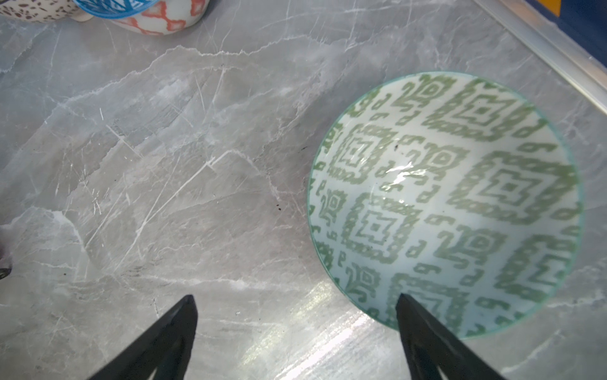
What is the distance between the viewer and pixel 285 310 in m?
0.169

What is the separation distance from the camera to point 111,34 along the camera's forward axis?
0.209 m

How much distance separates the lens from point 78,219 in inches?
8.21

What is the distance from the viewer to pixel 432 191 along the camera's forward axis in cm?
14.8

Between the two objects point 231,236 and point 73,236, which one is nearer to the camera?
point 231,236

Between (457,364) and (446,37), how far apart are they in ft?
0.609

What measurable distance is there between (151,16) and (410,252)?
230mm

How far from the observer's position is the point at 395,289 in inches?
4.96

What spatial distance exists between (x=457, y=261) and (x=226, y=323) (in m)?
0.175

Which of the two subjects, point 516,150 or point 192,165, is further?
point 192,165

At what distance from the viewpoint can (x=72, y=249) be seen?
8.21 inches

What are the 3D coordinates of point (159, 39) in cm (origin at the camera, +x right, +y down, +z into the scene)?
(-12.7, -12.6, 19.8)

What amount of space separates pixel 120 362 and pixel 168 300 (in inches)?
5.91

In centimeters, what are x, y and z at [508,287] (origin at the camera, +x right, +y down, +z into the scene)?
(10.5, 4.7, 10.5)

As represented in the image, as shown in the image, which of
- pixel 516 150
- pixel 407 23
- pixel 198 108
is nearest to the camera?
pixel 516 150

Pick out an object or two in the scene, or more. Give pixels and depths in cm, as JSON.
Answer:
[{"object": "pale green bowl", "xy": [459, 197], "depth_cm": 13.8}]

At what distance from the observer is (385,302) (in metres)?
0.118

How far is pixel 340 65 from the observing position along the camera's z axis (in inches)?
6.58
